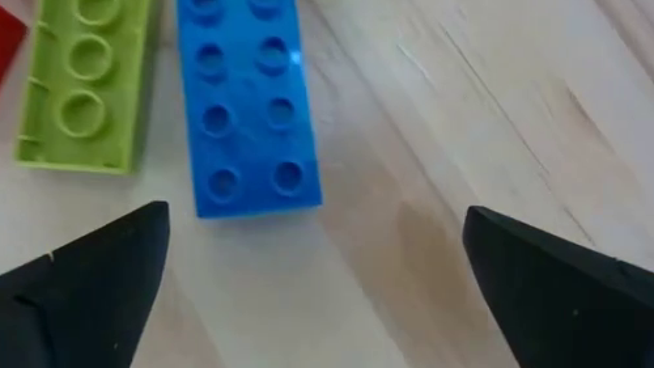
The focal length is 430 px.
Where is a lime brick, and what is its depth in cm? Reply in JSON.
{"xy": [100, 4], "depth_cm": 12.3}
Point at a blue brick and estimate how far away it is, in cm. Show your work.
Position in the image: (247, 113)
Opposite edges: (186, 101), (304, 87)
Size in pixels = √((304 − 186)² + (101 − 87)²) = 119 px
Actual size ≈ 3.0 cm
Depth = focal length × actual size / size in pixels = 430 × 3.0 / 119 = 10.8 cm
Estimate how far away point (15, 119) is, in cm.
12.7
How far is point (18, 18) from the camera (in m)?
0.131
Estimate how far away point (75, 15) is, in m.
0.119
